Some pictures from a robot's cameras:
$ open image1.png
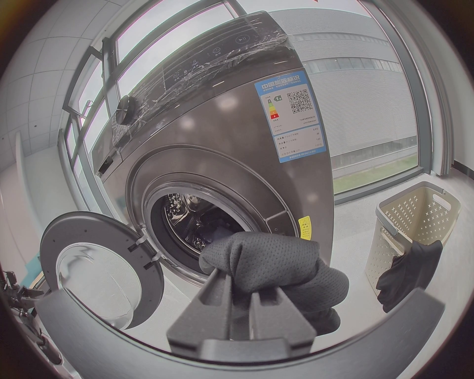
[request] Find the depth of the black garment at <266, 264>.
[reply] Around 7 centimeters.
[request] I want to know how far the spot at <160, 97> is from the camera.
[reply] Around 15 centimeters.
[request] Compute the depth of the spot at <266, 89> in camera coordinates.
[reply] Around 13 centimeters.
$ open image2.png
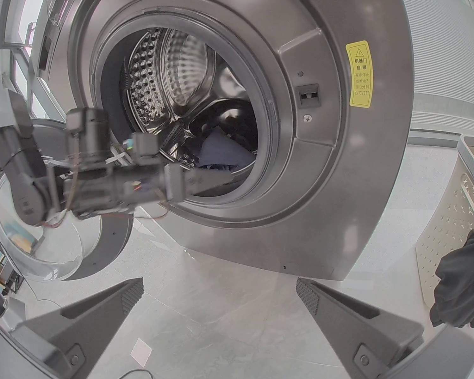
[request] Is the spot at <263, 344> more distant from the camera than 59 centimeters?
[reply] No.
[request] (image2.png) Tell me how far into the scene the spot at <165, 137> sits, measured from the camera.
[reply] Around 47 centimeters.
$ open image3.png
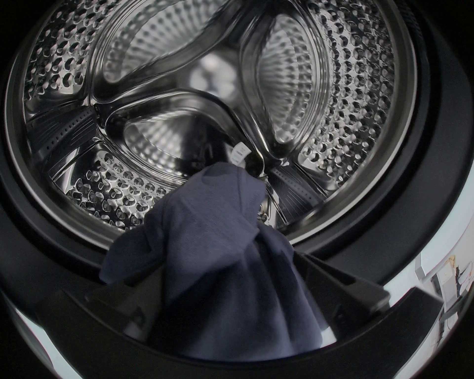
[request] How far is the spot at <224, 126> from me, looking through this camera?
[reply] Around 24 centimeters.
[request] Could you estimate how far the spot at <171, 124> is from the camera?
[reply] Around 22 centimeters.
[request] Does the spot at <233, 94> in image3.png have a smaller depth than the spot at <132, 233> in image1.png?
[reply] Yes.
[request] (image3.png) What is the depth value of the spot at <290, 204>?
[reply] Around 24 centimeters.
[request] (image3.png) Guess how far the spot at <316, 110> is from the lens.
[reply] Around 25 centimeters.
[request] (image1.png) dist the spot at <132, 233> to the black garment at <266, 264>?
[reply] Around 42 centimeters.
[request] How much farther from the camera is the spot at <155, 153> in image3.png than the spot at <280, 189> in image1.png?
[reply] 8 centimeters.
